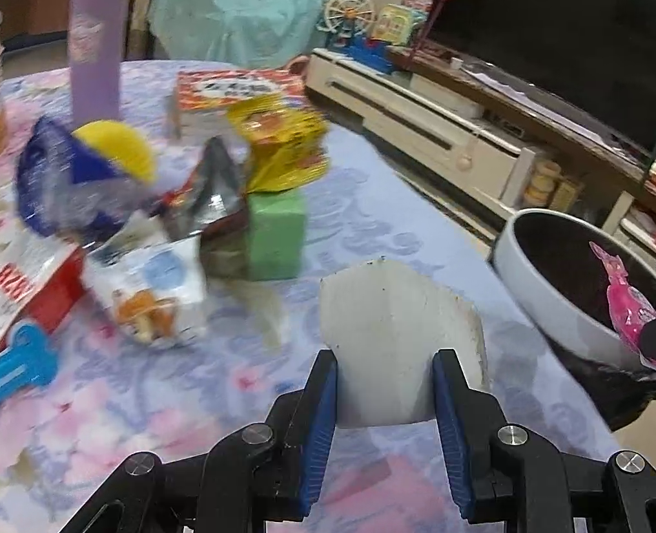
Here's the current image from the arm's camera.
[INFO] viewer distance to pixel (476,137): 125.8 centimeters
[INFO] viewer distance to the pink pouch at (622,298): 15.3 centimeters
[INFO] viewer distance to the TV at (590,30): 93.7 centimeters
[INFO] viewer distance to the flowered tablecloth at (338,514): 15.0 centimeters
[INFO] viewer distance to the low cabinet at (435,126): 136.6 centimeters
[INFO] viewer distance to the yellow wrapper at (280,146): 23.0 centimeters
